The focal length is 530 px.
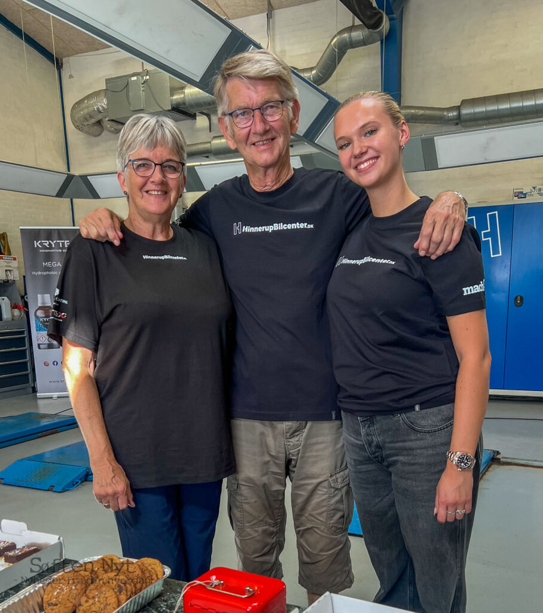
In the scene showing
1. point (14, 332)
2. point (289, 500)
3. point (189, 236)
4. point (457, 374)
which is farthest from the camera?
point (14, 332)

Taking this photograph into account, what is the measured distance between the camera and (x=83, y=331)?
1.54 metres

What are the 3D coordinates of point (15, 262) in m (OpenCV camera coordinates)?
(-3.78, -0.65, 7.82)

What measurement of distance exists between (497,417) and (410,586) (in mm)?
4564

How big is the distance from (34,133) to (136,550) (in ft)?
30.6

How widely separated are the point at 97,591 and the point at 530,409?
19.7 feet

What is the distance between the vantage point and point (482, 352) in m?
1.37

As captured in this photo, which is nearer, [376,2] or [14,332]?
[376,2]

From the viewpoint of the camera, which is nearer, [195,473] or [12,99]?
[195,473]

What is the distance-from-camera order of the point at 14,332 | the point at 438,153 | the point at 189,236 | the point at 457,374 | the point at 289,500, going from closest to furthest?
the point at 457,374
the point at 189,236
the point at 289,500
the point at 438,153
the point at 14,332

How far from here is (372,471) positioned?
4.98ft

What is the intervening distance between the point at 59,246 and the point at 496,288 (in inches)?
226

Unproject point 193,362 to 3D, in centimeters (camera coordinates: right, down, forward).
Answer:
(-23, 17, 159)

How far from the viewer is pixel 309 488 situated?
1710 millimetres

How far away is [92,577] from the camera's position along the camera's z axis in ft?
3.58

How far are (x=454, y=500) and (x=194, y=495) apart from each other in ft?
2.51

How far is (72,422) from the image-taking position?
5.66m

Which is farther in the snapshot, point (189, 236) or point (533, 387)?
point (533, 387)

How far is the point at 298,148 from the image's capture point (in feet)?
27.6

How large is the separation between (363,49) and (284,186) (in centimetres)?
679

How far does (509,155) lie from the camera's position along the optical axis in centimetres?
414

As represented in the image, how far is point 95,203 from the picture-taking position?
32.1 ft

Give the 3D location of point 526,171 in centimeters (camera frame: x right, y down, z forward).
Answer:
(329, -174, 684)
